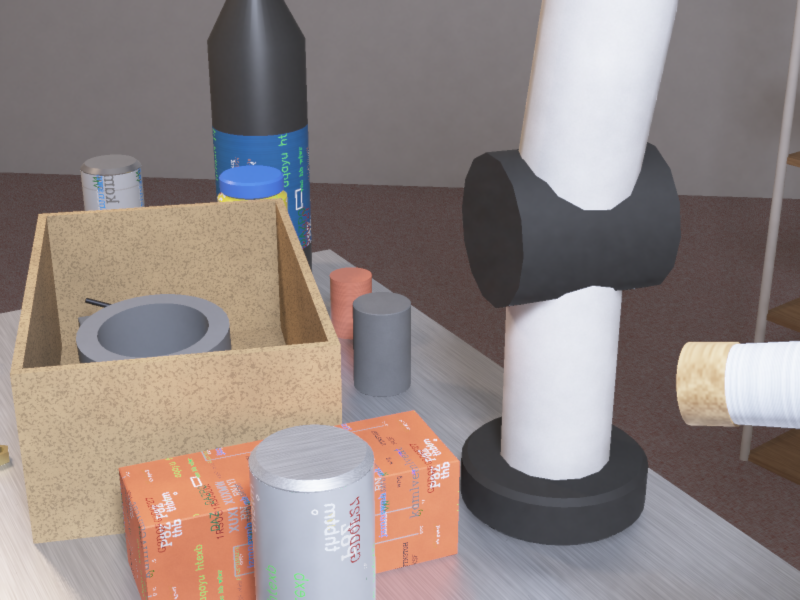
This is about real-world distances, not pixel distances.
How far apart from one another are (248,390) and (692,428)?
6.026 feet

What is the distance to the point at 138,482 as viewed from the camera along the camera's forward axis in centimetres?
71.3

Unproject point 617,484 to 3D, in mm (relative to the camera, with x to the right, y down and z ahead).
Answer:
(138, 117, 773)

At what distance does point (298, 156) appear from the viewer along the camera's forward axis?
1112 millimetres

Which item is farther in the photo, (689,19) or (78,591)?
(689,19)

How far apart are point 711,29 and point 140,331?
308.9 centimetres

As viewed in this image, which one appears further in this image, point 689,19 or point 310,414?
point 689,19

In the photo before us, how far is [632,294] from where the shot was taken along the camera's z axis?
309.8 centimetres

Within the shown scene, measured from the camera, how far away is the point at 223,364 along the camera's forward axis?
754mm

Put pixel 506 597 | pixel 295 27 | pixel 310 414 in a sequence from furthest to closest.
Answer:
pixel 295 27, pixel 310 414, pixel 506 597

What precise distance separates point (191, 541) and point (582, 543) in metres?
0.25

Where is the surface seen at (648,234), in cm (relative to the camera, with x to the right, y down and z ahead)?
(14.6, -3.8, 71.5)

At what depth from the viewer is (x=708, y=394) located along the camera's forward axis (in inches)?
16.58

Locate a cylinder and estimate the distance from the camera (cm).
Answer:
[344, 296], 104.2 cm

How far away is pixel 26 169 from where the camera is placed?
404.9 centimetres

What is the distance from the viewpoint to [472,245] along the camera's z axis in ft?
2.51

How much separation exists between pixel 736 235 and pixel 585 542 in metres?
2.88

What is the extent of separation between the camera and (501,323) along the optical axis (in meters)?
2.93
